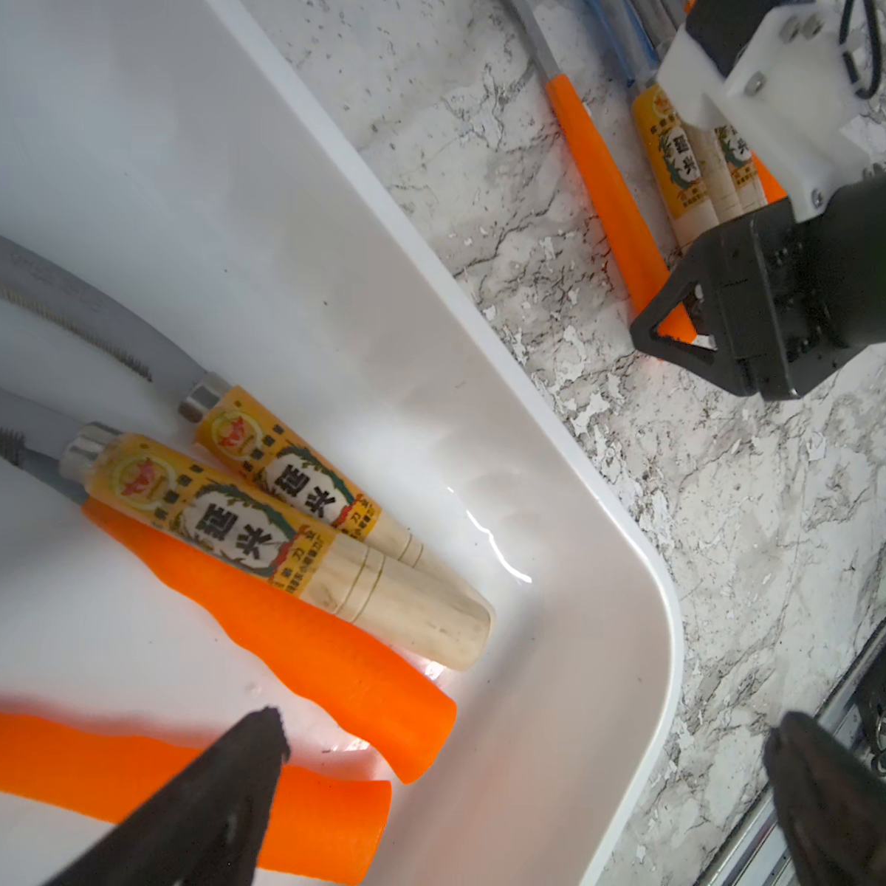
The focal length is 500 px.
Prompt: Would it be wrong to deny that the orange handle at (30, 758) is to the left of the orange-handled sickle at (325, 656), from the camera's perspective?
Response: yes

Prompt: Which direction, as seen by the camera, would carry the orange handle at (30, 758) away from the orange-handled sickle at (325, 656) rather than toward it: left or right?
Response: left

